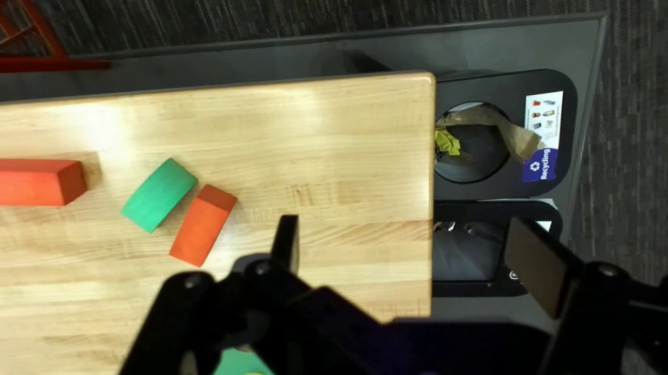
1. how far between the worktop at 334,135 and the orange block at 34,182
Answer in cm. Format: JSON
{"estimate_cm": 29.0}
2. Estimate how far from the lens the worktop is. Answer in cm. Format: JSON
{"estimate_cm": 38.3}
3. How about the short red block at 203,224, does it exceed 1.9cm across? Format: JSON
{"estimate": true}
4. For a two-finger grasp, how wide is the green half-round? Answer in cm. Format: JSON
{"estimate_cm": 3.7}
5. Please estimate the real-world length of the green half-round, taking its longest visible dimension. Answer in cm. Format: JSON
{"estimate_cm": 7.2}
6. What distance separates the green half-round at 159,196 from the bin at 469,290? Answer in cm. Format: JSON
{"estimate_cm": 88.6}
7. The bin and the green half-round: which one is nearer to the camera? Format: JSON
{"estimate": "green half-round"}
